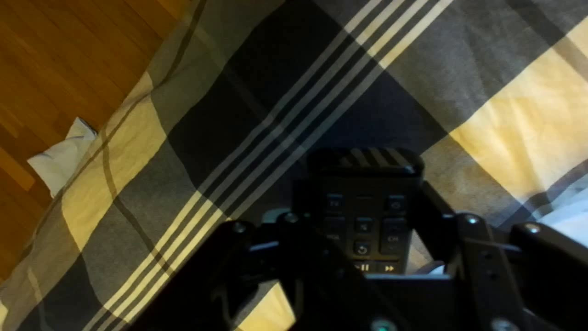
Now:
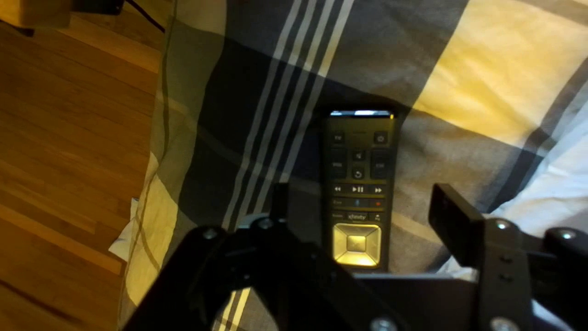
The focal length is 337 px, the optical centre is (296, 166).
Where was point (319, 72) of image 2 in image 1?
[381, 62]
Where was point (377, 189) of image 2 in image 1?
moved
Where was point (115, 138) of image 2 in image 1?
[84, 48]
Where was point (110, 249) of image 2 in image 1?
[29, 161]
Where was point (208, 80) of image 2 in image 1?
[259, 23]
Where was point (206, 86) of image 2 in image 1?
[254, 28]
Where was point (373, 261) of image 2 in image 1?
hidden
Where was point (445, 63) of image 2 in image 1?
[496, 102]
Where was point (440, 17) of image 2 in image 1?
[510, 60]
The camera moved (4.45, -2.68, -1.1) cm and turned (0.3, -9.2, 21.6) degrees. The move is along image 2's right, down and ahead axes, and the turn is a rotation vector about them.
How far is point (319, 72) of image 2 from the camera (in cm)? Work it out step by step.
Same point in image 1: (381, 62)
Lens distortion: small
Corrected for the turn = (381, 62) rotated by (-0.3, 9.2, -21.6) degrees = (393, 24)
Shift in x = 393 - 319 = 74 px
Pixels from centre = 393 - 296 = 97 px
Depth = (focal length × move right - pixels from centre × move ahead) / shift = (337 × 4.45 - 97 × (-1.1)) / 74 = (1499.65 - (-106.7)) / 74 = 1606.35 / 74 = 21.7 cm
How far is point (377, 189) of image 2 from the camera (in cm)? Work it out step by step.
Same point in image 1: it moved, so can't triangulate
Depth ≈ 21.7 cm
